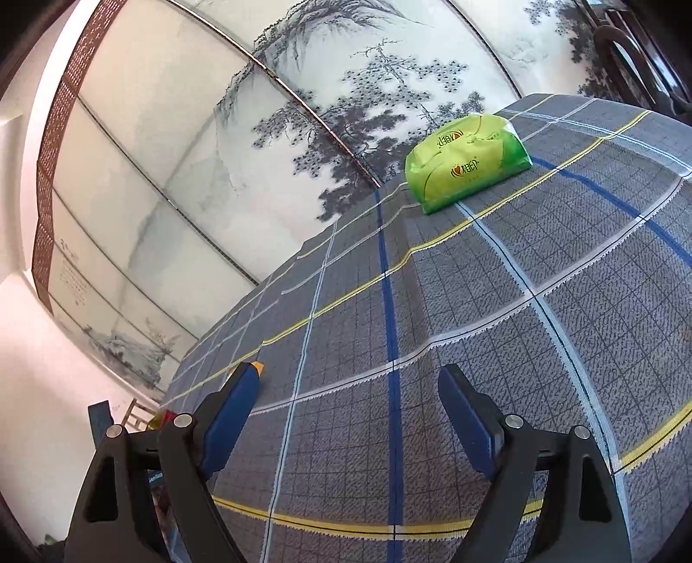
The distance from the camera to the surface at (433, 258) comes out to 219 mm.
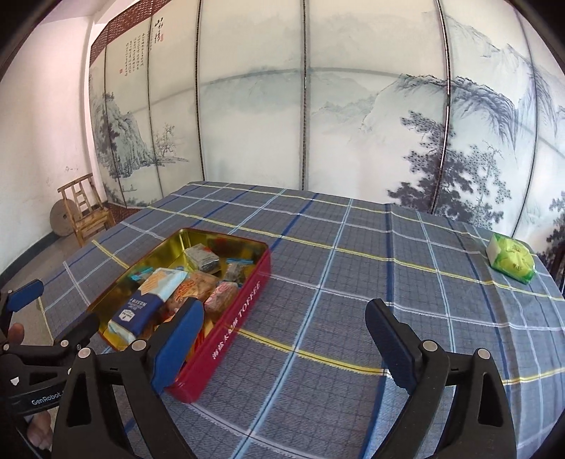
The distance from the camera to the surface at (346, 61) comes out to 518 mm.
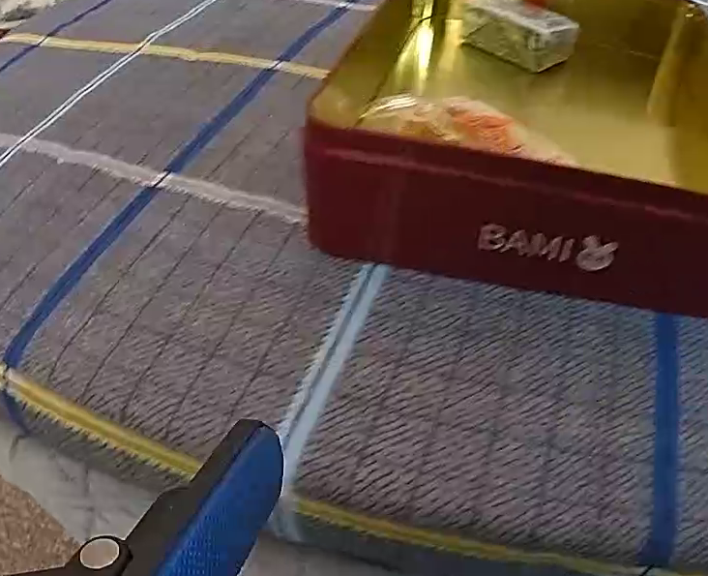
The distance from the camera to the surface at (417, 568) comes out to 157 mm.
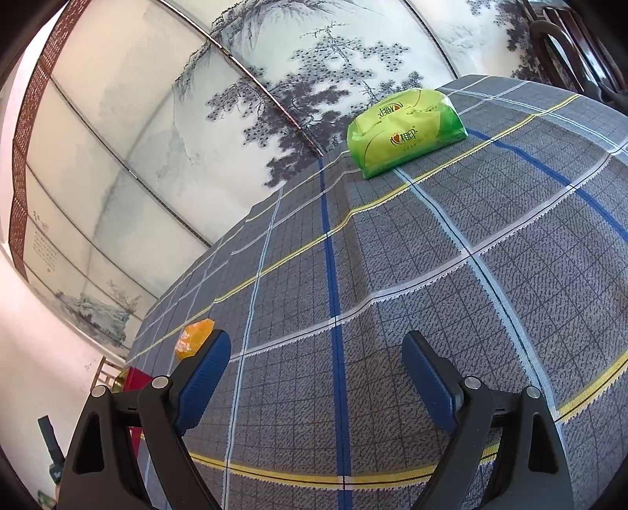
The distance from the camera to the surface at (200, 151) comes out to 581 mm.
